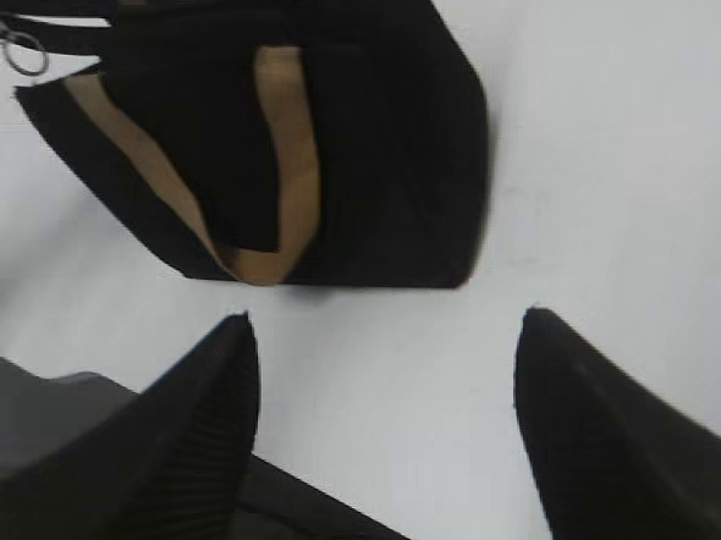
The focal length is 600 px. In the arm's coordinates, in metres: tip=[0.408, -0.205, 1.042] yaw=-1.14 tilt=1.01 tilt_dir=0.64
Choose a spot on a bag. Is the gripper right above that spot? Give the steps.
Bag: at (281, 125)
Where the gripper would land: (532, 511)
Offset right in the picture ≈ -0.089 m
Offset up in the picture ≈ 0.175 m
Picture right, in the arm's axes = (cos(yaw), sin(yaw)) = (cos(-1.14), sin(-1.14)) = (0.418, -0.909)
Picture up, in the arm's axes = (-sin(yaw), cos(yaw)) = (0.909, 0.418)
Move = offset right × picture right + offset up × picture up = -0.089 × (0.418, -0.909) + 0.175 × (0.909, 0.418) = (0.122, 0.154) m
New position = tip + move = (0.408, -0.205) + (0.122, 0.154) = (0.530, -0.051) m
Distance to move = √(0.122² + 0.154²) = 0.196 m
Lined up (within 0.02 m)? 0.196 ≥ 0.02, so no
